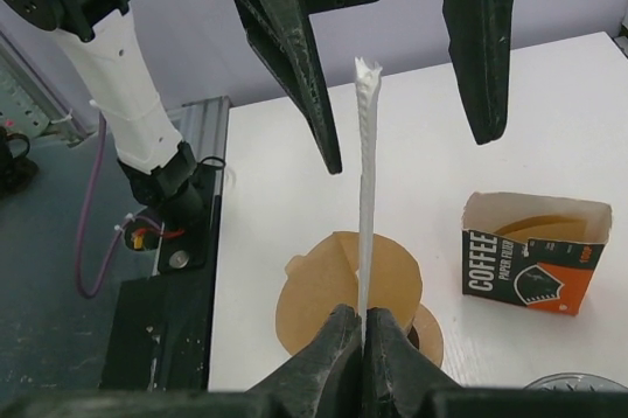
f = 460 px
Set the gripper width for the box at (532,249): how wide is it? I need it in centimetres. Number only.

13.0

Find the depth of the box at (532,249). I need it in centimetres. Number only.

44.9

